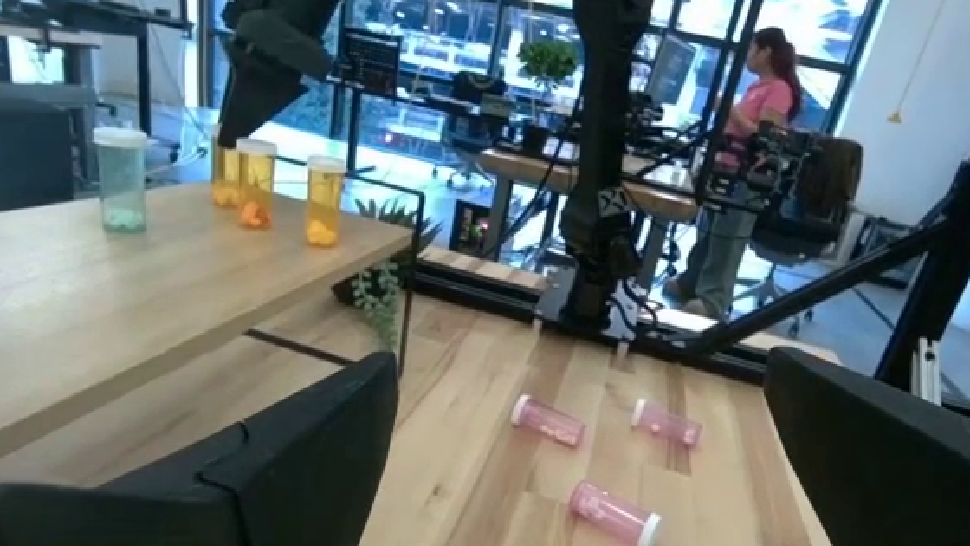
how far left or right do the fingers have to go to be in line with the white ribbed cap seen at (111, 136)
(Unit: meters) Roughly 0.261 m left.
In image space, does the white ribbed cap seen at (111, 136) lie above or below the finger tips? In the image, the white ribbed cap seen at (111, 136) is above the finger tips.
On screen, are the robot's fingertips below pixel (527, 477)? No.
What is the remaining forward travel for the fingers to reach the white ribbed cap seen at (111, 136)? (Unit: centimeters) Estimated 24.2 cm.
